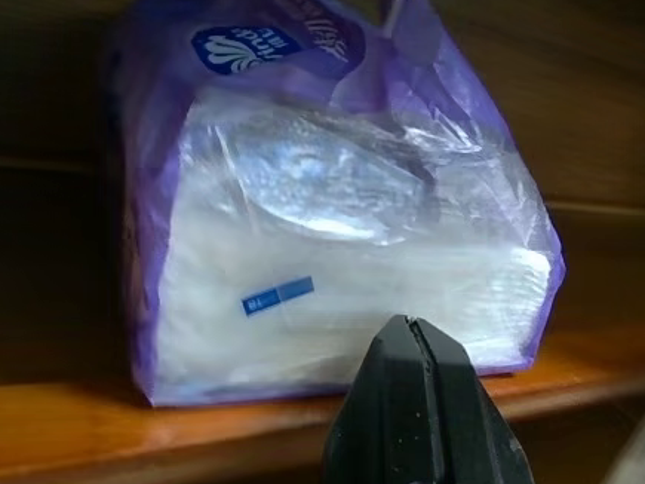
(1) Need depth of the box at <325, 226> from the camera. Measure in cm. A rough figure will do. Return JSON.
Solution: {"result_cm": 11}
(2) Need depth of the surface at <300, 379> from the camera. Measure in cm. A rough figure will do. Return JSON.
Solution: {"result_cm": 12}
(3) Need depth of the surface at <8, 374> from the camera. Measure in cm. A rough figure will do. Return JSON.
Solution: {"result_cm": 13}
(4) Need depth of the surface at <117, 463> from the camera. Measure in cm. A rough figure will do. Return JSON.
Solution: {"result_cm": 11}
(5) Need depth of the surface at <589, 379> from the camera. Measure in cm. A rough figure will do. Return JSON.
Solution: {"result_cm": 15}
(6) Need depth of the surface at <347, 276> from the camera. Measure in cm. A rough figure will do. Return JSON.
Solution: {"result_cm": 11}
